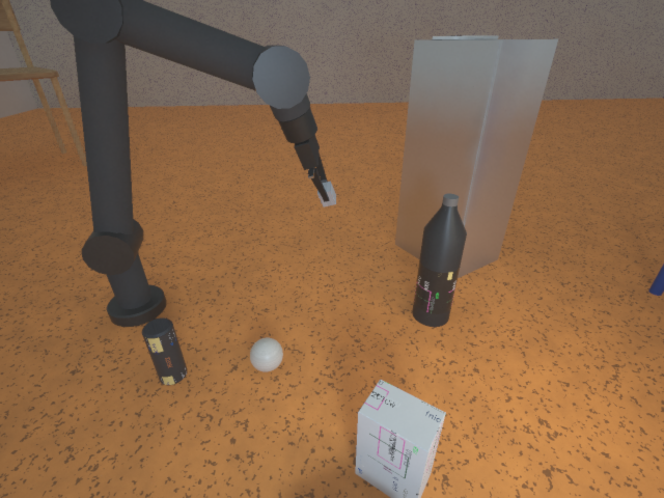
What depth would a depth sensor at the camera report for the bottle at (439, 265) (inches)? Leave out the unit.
29.6
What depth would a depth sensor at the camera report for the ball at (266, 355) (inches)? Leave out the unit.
27.3
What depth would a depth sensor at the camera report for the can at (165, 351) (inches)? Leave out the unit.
25.8
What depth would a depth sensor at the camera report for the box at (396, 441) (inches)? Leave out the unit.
18.0
